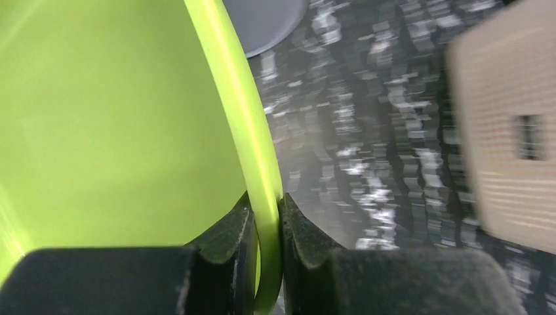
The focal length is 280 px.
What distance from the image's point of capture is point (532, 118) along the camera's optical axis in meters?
0.340

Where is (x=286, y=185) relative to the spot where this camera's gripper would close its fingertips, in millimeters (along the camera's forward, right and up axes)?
(231, 20, -15)

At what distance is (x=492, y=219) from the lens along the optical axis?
16.70 inches

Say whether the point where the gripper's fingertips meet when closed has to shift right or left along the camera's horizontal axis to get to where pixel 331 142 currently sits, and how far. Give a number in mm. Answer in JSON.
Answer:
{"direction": "right", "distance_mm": 84}

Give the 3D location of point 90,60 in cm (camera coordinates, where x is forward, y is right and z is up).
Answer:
(16.7, -10.8, 6.0)

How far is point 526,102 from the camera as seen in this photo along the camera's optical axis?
34.2 cm

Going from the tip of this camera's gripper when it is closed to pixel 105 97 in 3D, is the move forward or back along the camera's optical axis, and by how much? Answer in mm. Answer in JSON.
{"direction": "forward", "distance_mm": 20}

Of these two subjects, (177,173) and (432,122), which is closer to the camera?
(177,173)

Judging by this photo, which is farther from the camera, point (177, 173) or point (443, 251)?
point (177, 173)

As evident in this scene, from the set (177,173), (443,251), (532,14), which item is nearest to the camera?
(443,251)

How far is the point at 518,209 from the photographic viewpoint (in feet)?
1.243

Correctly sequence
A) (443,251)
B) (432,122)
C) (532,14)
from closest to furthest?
(443,251)
(532,14)
(432,122)

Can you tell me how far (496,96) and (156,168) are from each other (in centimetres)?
43.6

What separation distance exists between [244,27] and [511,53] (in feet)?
1.121

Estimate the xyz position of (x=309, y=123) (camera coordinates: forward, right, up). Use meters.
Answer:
(0.393, 0.051, 0.051)

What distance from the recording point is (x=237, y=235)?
8.6 cm

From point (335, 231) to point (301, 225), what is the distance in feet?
1.053

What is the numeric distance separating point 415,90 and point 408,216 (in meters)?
0.194

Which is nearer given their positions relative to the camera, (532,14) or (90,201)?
(90,201)

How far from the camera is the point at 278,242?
0.357 feet

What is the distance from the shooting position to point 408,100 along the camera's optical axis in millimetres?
435

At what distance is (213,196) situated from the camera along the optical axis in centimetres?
15.0

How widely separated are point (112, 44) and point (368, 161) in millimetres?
350

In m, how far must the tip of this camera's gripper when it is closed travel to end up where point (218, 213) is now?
0.029

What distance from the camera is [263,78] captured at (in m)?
0.379

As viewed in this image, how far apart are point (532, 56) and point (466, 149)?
0.153m

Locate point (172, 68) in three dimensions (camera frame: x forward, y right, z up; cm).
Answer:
(14.0, -4.9, 4.5)
